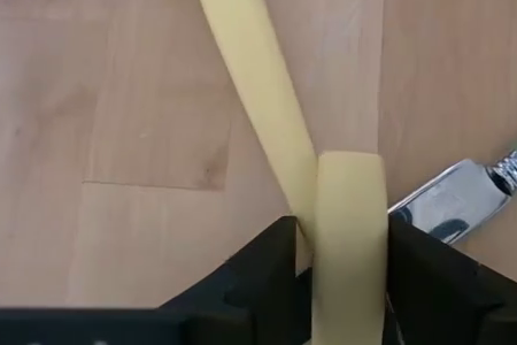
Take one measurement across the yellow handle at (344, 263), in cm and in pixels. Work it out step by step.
Real span ≈ 1.8 cm
Opposite edges: (313, 263), (386, 265)
Span in pixels = √((386 - 313)² + (265 - 263)²) = 73 px
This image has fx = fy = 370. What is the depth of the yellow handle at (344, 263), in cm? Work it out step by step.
Distance from the camera = focal length × real span / span in pixels = 370 × 1.8 / 73 = 9.1 cm
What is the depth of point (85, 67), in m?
0.122
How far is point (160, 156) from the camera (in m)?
0.115
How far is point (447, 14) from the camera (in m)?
0.117
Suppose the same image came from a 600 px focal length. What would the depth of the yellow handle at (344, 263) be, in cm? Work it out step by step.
Distance from the camera = focal length × real span / span in pixels = 600 × 1.8 / 73 = 14.8 cm
